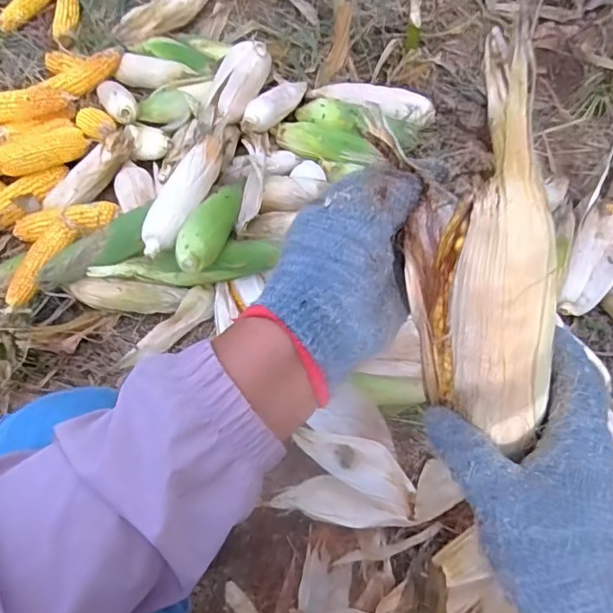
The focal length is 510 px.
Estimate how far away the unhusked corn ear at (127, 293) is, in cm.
86.3
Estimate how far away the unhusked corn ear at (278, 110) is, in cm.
101.2
